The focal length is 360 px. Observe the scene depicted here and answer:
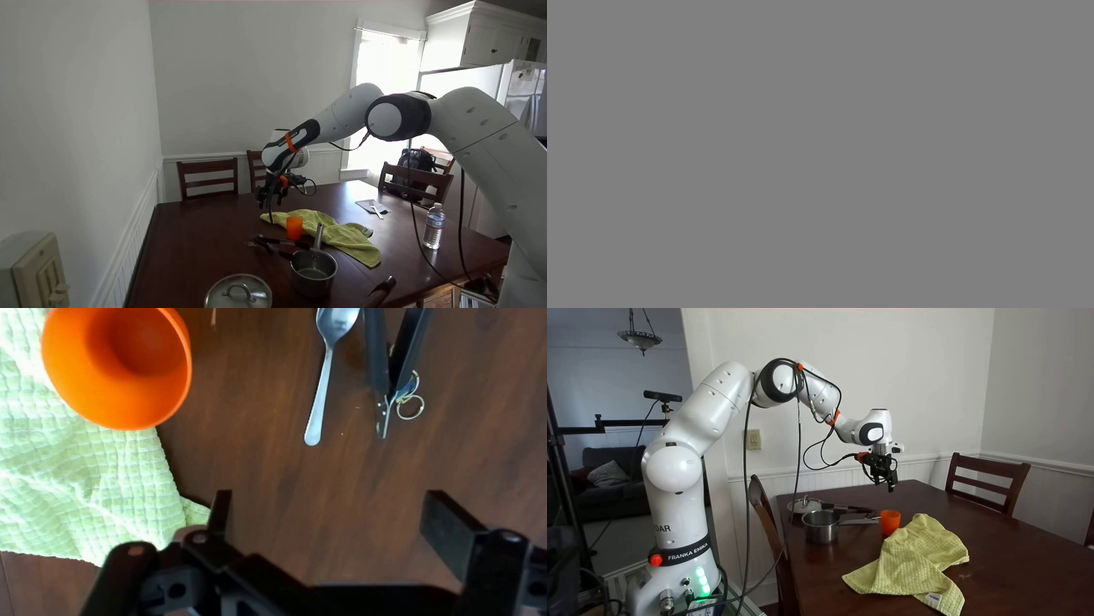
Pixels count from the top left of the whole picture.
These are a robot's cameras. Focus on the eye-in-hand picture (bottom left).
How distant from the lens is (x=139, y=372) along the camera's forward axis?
0.26m

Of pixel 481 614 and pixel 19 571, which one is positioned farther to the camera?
pixel 19 571

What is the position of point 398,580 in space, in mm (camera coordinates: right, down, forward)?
(143, 135, 412)

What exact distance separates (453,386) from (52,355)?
292 millimetres

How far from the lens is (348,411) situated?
303mm

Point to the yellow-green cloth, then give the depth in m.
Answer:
[65, 480], 0.279 m

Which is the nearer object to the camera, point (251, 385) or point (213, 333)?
point (213, 333)

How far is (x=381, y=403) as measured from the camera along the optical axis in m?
0.29

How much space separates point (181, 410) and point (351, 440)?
0.15 meters

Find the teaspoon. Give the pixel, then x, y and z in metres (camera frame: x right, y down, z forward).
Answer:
(325,368), at (0.041, -0.073, 0.281)

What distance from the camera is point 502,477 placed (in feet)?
1.16

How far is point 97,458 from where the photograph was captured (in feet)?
0.93

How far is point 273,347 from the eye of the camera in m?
0.27

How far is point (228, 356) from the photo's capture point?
0.27 m

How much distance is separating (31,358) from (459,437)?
13.45 inches

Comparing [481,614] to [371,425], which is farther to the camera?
[371,425]

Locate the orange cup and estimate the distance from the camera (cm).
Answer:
(116,358), 25.6 cm

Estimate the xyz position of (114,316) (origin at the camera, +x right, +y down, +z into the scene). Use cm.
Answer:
(-10.9, -10.0, 24.2)

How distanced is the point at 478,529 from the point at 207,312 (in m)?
0.22

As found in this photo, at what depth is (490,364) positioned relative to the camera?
29.6 centimetres
